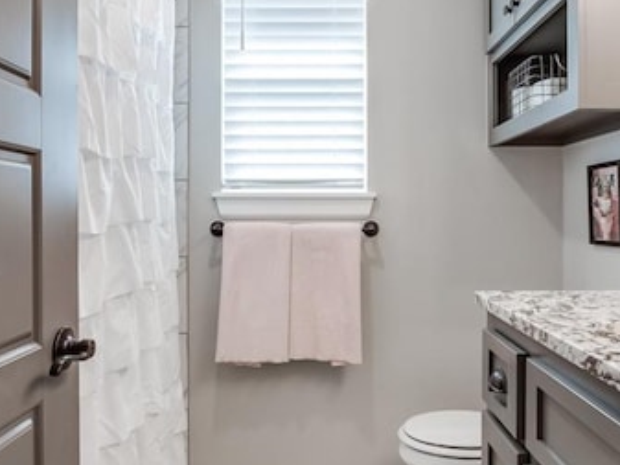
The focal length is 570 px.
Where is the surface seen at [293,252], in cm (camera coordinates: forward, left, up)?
(224, 6, -8)

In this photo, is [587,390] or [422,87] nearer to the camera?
[587,390]

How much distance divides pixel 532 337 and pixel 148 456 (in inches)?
53.5

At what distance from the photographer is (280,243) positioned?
87.8 inches

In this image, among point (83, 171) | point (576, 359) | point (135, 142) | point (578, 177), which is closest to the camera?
point (576, 359)

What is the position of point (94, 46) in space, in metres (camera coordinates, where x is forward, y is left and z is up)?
(1.40, 0.52, 0.45)

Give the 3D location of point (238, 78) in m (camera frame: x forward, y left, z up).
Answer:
(2.31, 0.29, 0.63)

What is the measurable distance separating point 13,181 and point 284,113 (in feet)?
4.97

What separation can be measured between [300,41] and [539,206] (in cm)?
118

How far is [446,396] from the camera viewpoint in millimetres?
2332

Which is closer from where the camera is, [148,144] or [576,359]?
[576,359]

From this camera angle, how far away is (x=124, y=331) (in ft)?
5.33

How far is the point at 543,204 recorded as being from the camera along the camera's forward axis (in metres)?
2.29

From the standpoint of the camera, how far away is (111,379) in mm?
1588

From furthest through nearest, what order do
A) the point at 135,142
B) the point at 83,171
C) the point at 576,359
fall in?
the point at 135,142 → the point at 83,171 → the point at 576,359

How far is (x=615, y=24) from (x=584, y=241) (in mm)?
951

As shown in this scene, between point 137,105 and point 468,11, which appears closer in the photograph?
point 137,105

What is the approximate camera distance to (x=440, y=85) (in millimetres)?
2279

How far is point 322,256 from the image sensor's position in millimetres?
2226

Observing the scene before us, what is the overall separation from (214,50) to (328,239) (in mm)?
890

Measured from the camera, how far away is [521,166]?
2284mm

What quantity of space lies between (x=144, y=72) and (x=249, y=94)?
58 centimetres

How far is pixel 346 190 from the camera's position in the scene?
2.31 m
